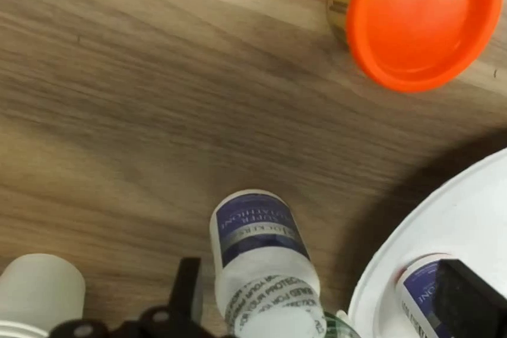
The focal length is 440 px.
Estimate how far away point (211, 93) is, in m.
0.20
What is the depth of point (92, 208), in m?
0.23
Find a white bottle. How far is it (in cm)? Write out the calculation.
Location: (265, 267)
Endpoints: (215, 298), (310, 259)
Size in the image = sqrt((310 - 215)^2 + (298 - 259)^2) = 103 px
True size ≈ 4.4 cm
Depth = focal length * true size / size in the image = 440 * 4.4 / 103 = 18.8 cm
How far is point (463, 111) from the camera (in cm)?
22.2
